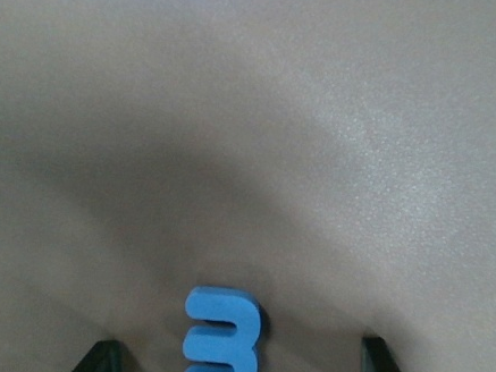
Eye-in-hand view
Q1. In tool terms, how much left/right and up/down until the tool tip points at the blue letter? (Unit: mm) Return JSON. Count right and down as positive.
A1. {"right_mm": -5, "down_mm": -14}

